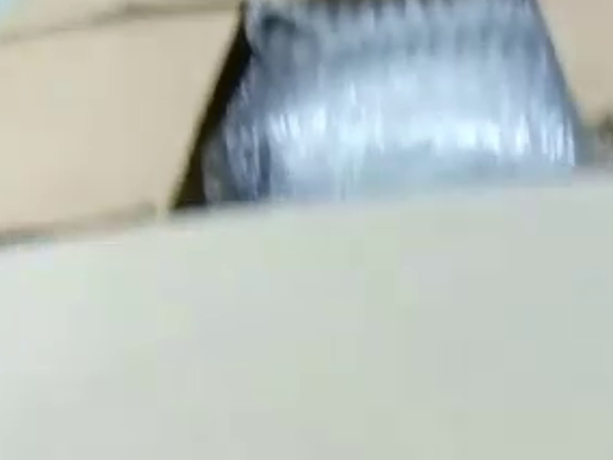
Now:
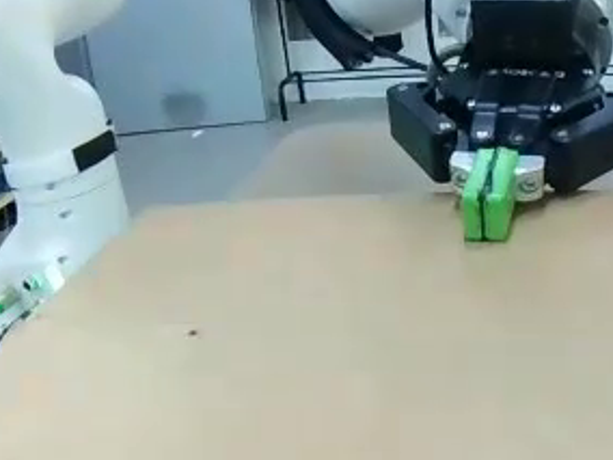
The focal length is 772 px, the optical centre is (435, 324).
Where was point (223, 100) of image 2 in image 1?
out of view
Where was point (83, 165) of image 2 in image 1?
out of view
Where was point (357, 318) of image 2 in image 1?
out of view
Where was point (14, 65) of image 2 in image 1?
out of view
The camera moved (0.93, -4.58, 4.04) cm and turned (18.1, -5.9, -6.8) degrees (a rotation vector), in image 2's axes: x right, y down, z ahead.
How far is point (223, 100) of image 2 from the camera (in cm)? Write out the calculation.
Same point in image 1: out of view, so can't triangulate
Depth ~ 371.9 cm
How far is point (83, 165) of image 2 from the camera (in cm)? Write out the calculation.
Same point in image 1: out of view, so can't triangulate
Depth ~ 66.0 cm
